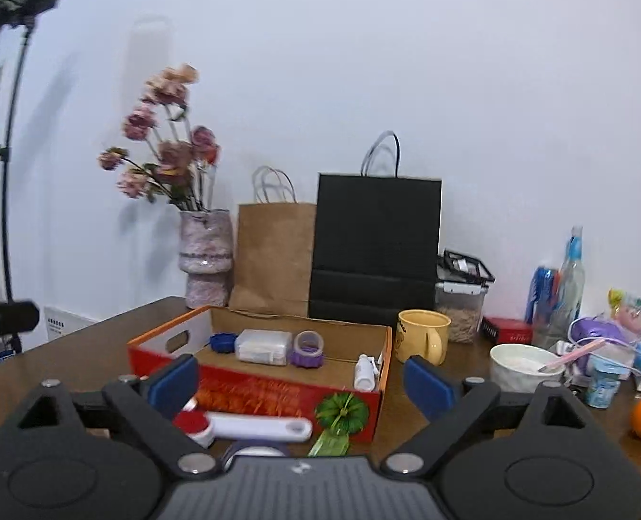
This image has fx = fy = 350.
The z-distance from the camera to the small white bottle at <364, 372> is 48 centimeters.
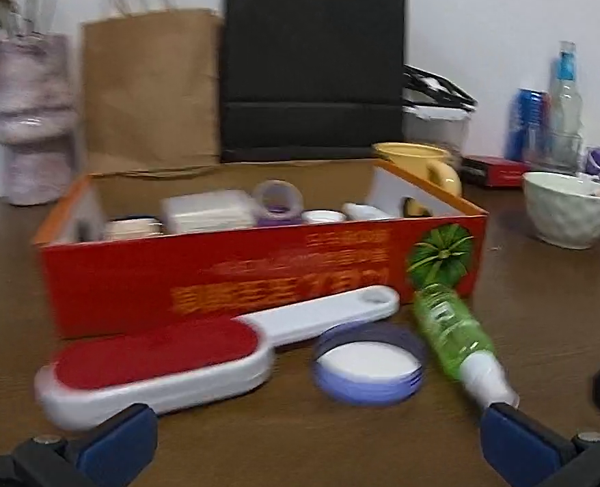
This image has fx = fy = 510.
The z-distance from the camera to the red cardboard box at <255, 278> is 34 centimeters.
